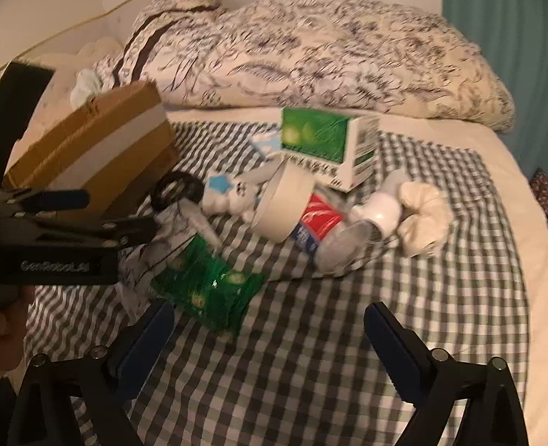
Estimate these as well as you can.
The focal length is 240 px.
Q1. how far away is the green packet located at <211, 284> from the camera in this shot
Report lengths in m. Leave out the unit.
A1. 0.217

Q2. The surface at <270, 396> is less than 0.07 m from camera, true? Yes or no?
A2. no

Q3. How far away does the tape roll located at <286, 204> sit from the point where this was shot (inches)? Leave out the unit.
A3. 8.4

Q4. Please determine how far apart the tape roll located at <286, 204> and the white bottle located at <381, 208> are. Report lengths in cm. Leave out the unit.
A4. 10.1

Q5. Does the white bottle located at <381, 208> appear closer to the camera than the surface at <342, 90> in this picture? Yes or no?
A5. yes

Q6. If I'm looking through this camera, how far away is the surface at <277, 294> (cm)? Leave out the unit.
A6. 21.6

